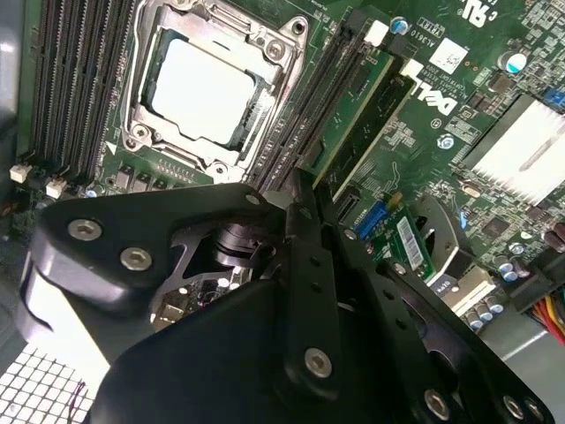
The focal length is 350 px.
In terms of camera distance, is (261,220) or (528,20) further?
(528,20)

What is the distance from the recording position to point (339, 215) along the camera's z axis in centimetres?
20.9

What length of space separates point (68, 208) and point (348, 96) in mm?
131

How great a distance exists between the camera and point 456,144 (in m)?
0.18

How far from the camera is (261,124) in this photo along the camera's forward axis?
7.11 inches

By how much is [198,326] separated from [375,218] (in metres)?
0.15

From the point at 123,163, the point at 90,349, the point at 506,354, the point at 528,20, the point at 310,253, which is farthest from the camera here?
the point at 506,354

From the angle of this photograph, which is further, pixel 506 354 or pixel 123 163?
pixel 506 354

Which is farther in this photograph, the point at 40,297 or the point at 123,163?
the point at 123,163

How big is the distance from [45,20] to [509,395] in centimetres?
22.7

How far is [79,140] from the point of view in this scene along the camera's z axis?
0.637ft

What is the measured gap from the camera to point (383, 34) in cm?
14.1

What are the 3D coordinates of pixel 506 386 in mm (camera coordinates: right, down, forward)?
(55, 43, 85)

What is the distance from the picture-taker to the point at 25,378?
189mm

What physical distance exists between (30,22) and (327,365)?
20.1cm

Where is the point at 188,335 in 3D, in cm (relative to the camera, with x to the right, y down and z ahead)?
(-1.8, 2.4, 6.6)

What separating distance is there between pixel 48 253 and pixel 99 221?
0.041 feet

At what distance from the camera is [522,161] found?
0.548 feet

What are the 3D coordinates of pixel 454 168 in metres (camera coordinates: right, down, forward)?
(0.094, -0.022, 0.188)

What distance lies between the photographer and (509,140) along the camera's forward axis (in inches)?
6.39

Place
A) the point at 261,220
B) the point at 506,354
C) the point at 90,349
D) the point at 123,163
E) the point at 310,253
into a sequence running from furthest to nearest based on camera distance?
the point at 506,354 > the point at 123,163 > the point at 261,220 > the point at 310,253 > the point at 90,349

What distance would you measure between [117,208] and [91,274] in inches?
0.83

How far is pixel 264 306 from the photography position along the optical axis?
3.20 inches
